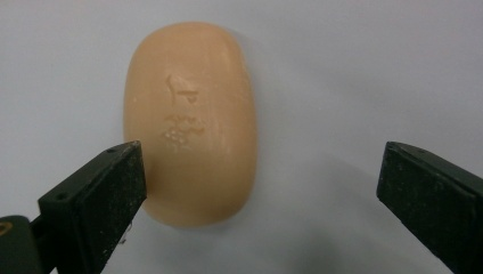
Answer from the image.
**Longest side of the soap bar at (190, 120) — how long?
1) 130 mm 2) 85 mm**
2

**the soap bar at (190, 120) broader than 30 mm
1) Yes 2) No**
1

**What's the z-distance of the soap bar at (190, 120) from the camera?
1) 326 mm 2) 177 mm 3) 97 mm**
3

